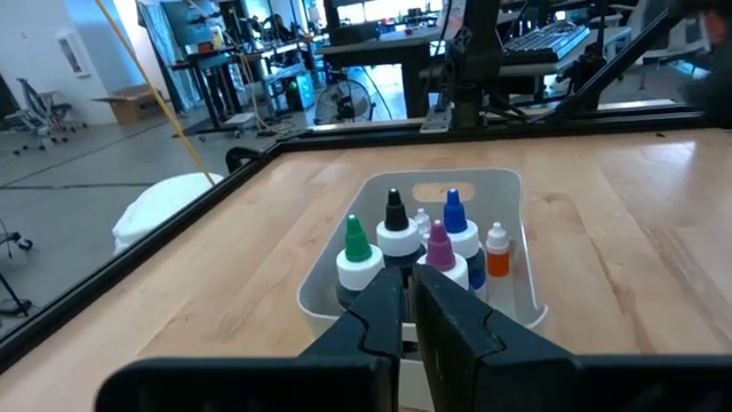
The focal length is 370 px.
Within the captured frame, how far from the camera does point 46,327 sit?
1.152ft

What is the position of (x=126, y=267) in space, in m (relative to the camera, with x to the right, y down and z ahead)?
(-0.286, 0.067, 0.434)

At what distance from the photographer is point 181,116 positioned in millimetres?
5331

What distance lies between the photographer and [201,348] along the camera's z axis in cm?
30.8

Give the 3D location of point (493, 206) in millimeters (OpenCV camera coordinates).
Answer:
(114, -3, 338)

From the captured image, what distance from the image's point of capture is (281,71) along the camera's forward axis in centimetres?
445.4

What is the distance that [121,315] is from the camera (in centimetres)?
36.5

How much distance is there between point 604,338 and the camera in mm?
255

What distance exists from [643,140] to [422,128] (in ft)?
1.113

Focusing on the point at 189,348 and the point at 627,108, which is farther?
the point at 627,108

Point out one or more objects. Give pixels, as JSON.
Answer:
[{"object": "tray", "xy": [380, 197]}]

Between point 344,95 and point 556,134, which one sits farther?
point 344,95

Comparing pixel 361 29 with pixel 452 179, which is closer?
pixel 452 179

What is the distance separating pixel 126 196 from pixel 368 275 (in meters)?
3.695

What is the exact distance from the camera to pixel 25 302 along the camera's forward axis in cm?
196.3

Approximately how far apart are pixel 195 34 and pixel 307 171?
14.394 ft

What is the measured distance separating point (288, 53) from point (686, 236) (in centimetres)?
488.1

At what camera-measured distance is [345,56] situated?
1.191 meters
